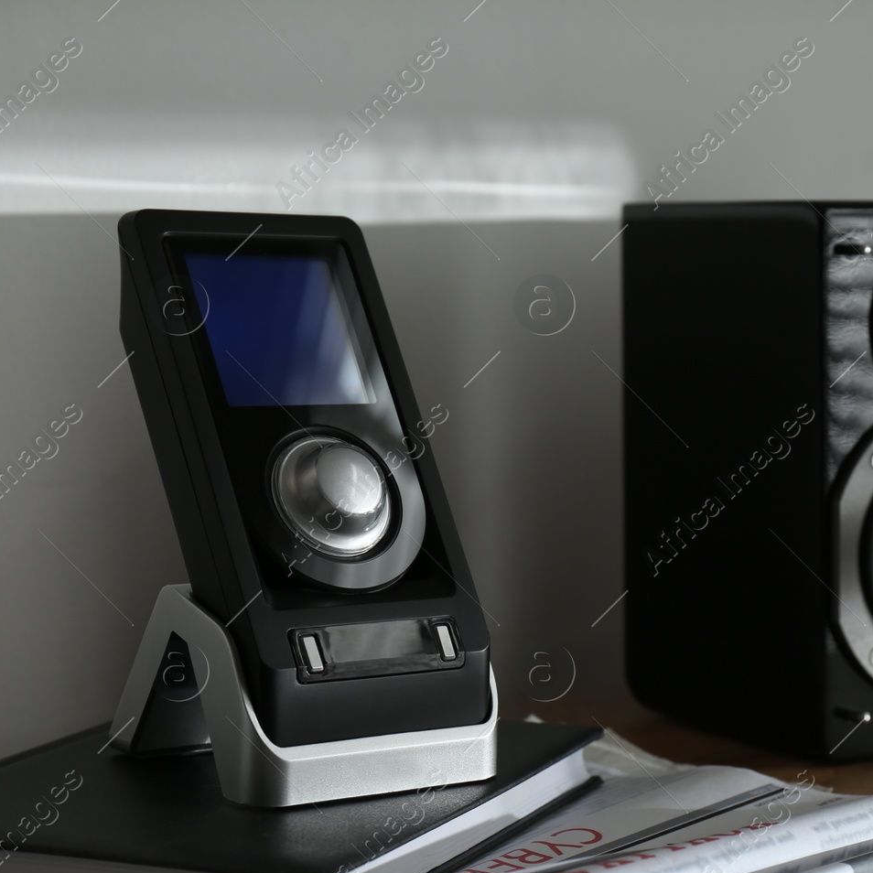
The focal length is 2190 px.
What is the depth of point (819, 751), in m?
0.68
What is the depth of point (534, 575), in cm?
80.1
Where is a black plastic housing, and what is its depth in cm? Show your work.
Pixel: (771, 536)
Opposite edges: (785, 202), (785, 751)
Size in the image = 751 - 202 = 549 px
True size ~ 17.5 cm
Distance = focal length * true size / size in the image = 2190 * 17.5 / 549 = 69.8 cm
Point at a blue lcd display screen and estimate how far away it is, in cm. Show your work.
Pixel: (278, 329)
Opposite edges: (189, 253), (369, 403)
Size in the image = sqrt((369 - 189)**2 + (403 - 253)**2) = 234 px
True size ~ 6.5 cm
Distance = focal length * true size / size in the image = 2190 * 6.5 / 234 = 60.8 cm
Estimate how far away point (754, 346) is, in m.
0.69
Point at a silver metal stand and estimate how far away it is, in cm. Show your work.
Pixel: (244, 757)
Opposite edges: (127, 678), (488, 778)
Size in the image = sqrt((488 - 127)**2 + (778 - 678)**2) = 375 px
True size ~ 9.8 cm
Distance = focal length * true size / size in the image = 2190 * 9.8 / 375 = 57.2 cm
